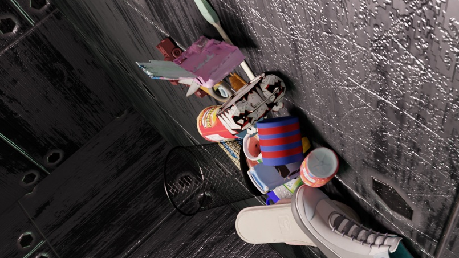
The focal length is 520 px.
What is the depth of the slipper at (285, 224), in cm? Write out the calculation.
Edge pixels: (235, 227), (360, 221)
Real span across the line of sight ≈ 27.1 cm
Span in the image = √((360 − 235)² + (227 − 221)²) = 125 px
Depth = focal length × real span ÷ span in the image = 520 × 27.1 ÷ 125 = 112.7 cm
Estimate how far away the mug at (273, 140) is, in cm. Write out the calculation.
Edge pixels: (243, 146), (303, 146)
Real span across the line of sight ≈ 10.6 cm
Span in the image = 303 − 243 = 60 px
Depth = focal length × real span ÷ span in the image = 520 × 10.6 ÷ 60 = 91.9 cm
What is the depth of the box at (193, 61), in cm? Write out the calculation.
Edge pixels: (155, 79), (236, 46)
Real span across the line of sight ≈ 15.4 cm
Span in the image = √((236 − 155)² + (79 − 46)²) = 87 px
Depth = focal length × real span ÷ span in the image = 520 × 15.4 ÷ 87 = 92.0 cm
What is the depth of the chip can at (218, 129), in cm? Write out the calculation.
Edge pixels: (199, 134), (244, 134)
Real span across the line of sight ≈ 10.0 cm
Span in the image = 244 − 199 = 45 px
Depth = focal length × real span ÷ span in the image = 520 × 10.0 ÷ 45 = 115.6 cm
